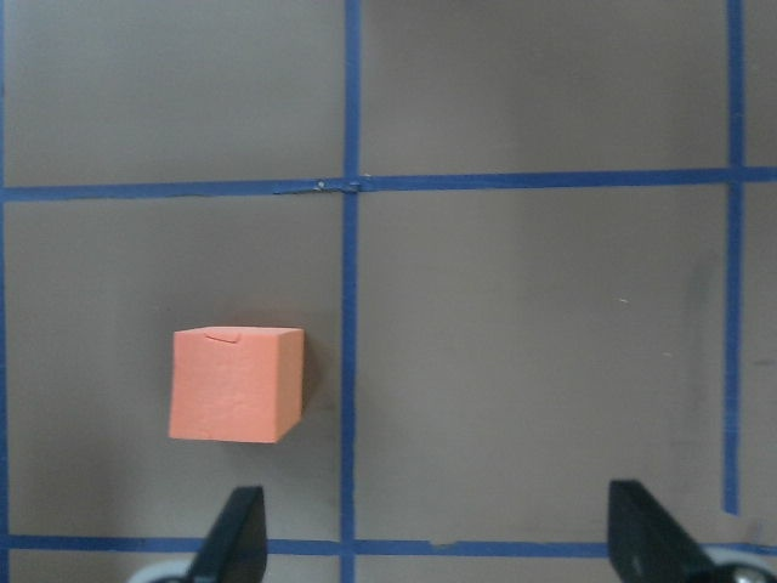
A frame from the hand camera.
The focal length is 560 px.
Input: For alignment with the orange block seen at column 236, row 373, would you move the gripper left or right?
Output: left
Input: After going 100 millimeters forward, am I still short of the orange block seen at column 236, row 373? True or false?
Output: true
